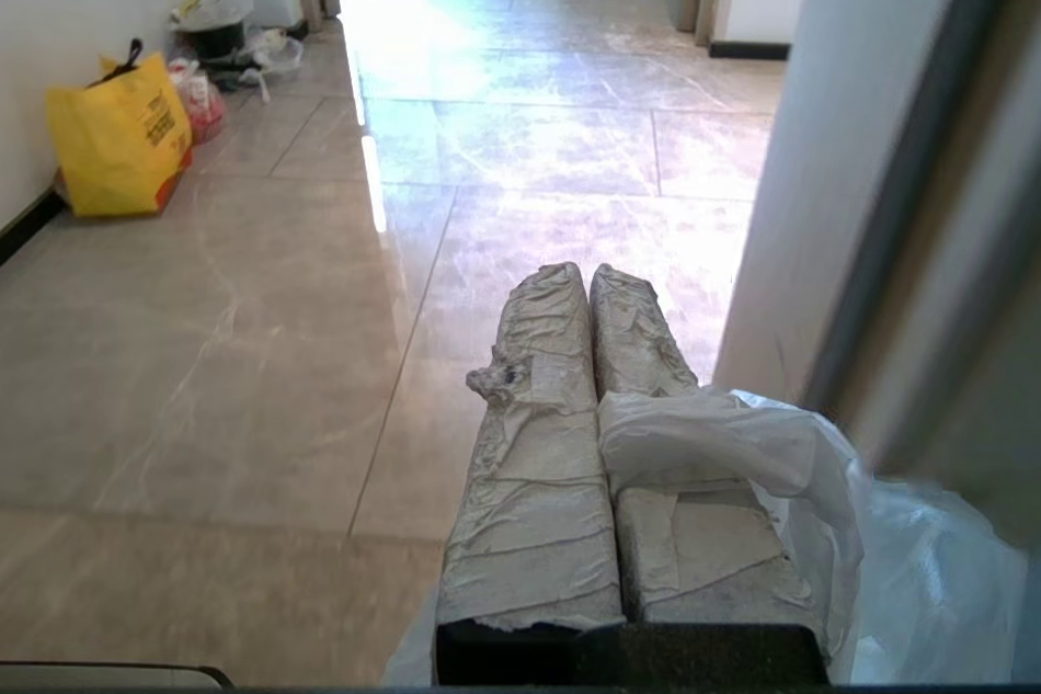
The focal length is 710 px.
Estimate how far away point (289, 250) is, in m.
1.314
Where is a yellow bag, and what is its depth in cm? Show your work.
Position in the image: (119, 125)
Opposite edges: (106, 78), (143, 213)
Span in the image = sqrt((143 - 106)^2 + (213 - 78)^2) = 140 px
Actual span: about 24.9 cm
Distance = focal length * actual span / span in the image = 710 * 24.9 / 140 = 126.3 cm
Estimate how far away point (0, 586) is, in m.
0.810
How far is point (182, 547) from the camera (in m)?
0.848
